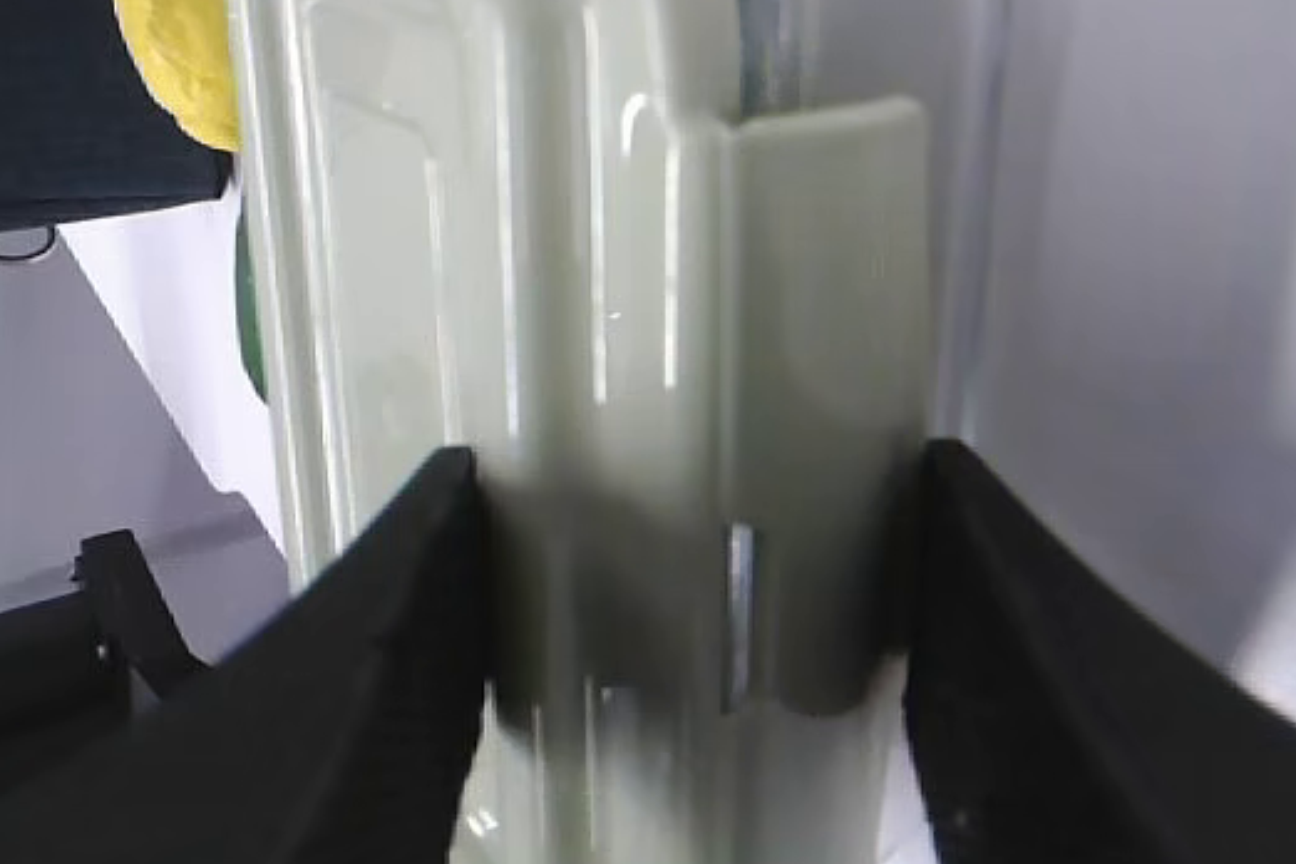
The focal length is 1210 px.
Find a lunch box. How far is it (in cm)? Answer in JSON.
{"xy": [552, 214], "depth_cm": 9.8}
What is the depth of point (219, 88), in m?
0.272
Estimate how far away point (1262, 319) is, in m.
0.113
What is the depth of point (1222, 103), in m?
0.112
